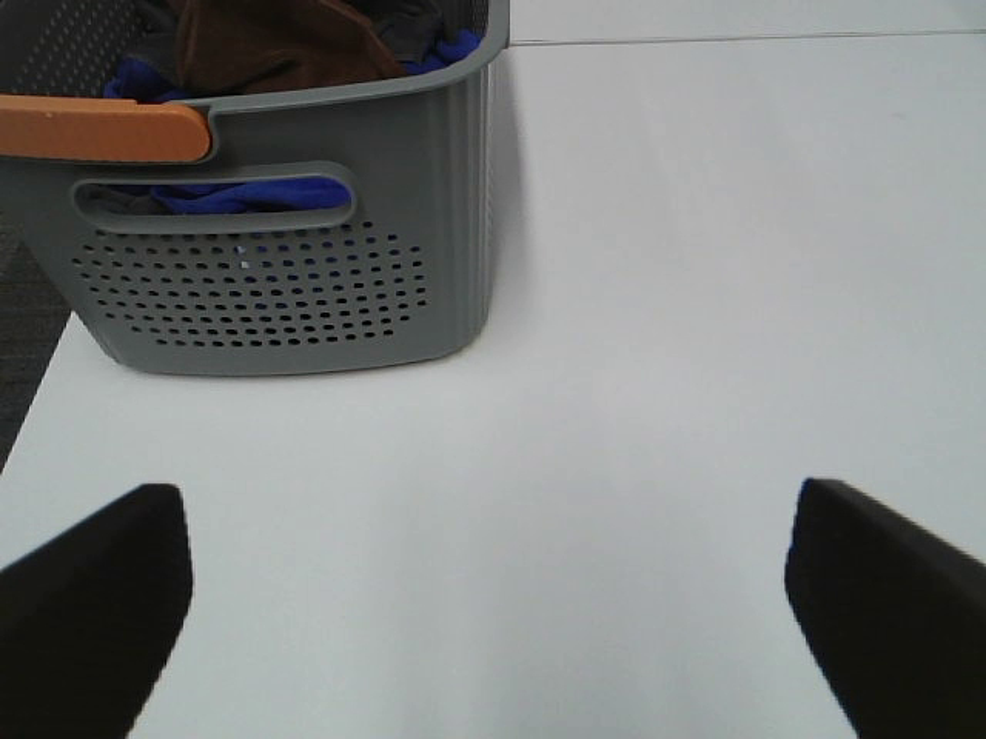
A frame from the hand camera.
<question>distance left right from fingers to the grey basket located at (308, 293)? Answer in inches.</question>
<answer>Left by 3.5 inches.</answer>
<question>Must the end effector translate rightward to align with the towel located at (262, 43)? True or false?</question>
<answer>False.</answer>
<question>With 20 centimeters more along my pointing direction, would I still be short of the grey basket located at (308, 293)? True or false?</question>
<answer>True.</answer>
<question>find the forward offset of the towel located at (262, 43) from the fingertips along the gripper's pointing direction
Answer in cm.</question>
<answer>41.6 centimeters.</answer>
